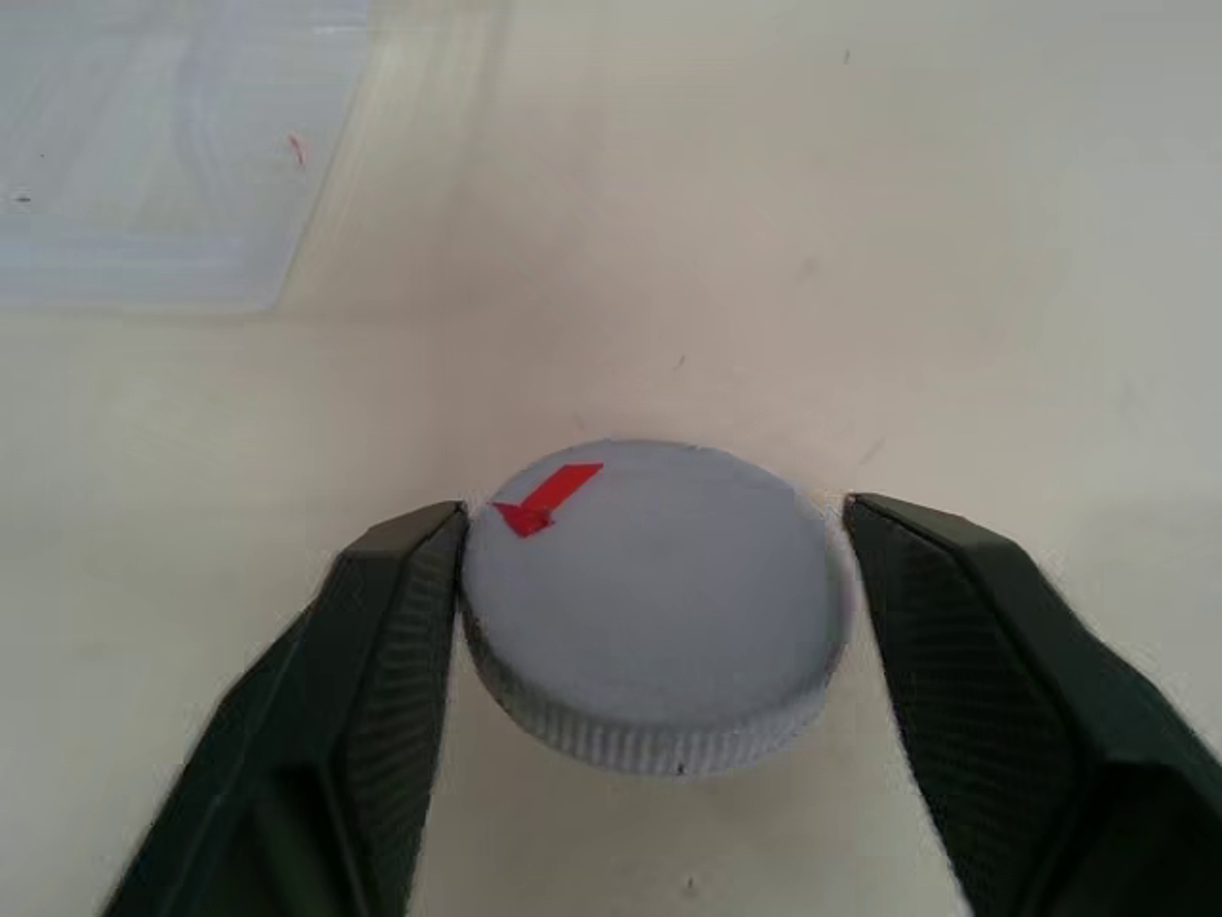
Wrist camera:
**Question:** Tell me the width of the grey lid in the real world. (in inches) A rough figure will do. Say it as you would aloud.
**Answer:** Two inches

